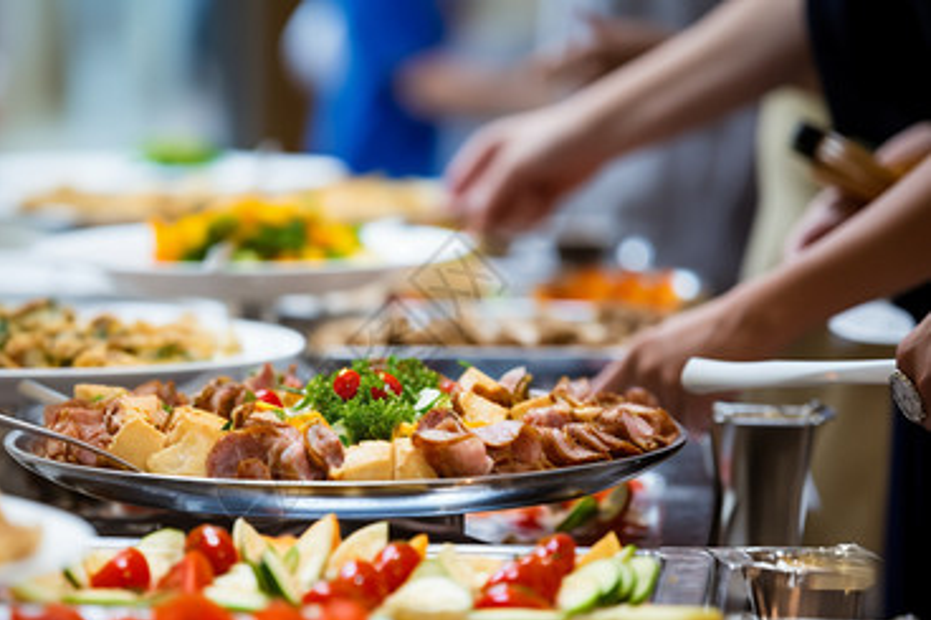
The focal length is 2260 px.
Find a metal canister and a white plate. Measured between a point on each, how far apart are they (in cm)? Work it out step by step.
Metal canister: pixel (762, 471), depth ≈ 156.9 cm
White plate: pixel (251, 277), depth ≈ 192.3 cm
Difference across the image ≈ 40.1 cm
Depth difference = 192.3 - 156.9 = 35.4 cm
Straight-line distance = sqrt(difference across the image^2 + depth difference^2) = sqrt(40.1^2 + 35.4^2) = 53.5 cm
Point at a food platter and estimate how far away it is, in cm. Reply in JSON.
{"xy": [340, 492], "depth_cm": 125.7}
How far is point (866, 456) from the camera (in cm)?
198.6
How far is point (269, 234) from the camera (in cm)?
203.5
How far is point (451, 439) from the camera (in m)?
1.29
